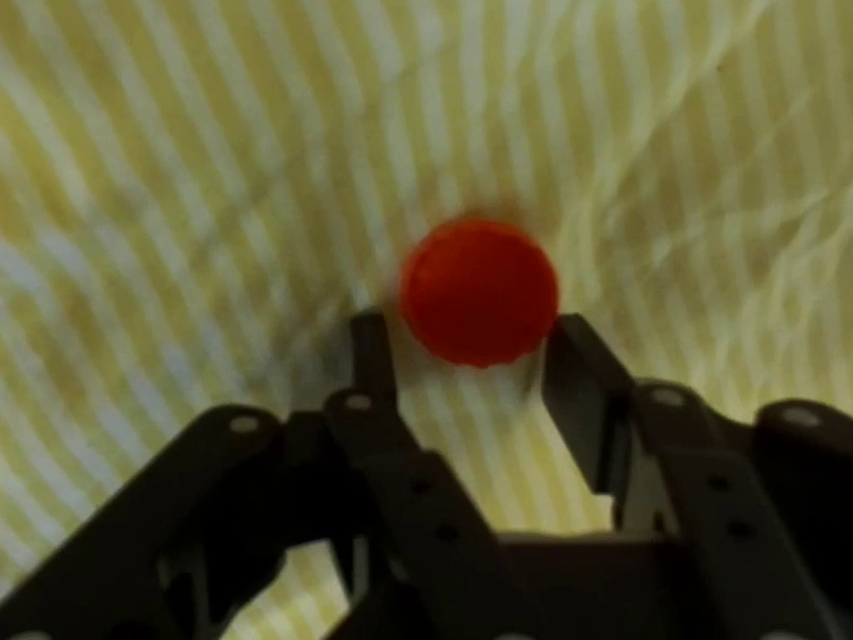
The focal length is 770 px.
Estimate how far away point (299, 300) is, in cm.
15.4
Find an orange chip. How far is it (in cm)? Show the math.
Position in the image: (479, 292)
Endpoints: (423, 238), (537, 351)
Size in pixels = sqrt((537 - 423)^2 + (351 - 238)^2) = 161 px
Actual size ≈ 3.5 cm
Distance = focal length * actual size / size in pixels = 770 * 3.5 / 161 = 16.7 cm
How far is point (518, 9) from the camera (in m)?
0.134
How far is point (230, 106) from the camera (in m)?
0.131
